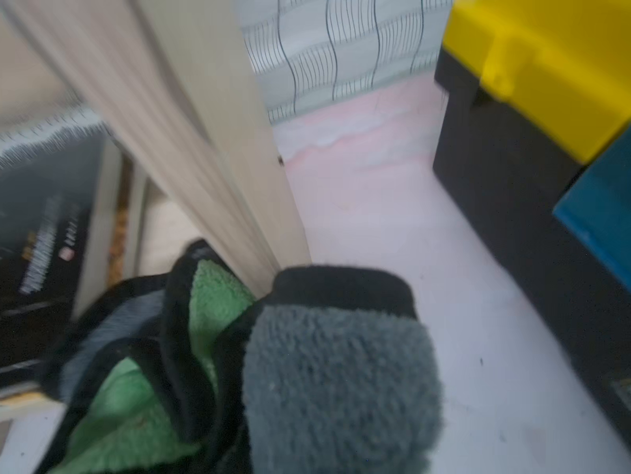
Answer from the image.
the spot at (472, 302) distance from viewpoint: 24.8 centimeters.
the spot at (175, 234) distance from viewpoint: 17.3 centimeters.
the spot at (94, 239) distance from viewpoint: 14.8 centimeters.
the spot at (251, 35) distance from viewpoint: 34.7 centimeters.
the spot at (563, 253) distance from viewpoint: 18.4 centimeters.
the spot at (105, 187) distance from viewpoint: 16.7 centimeters.
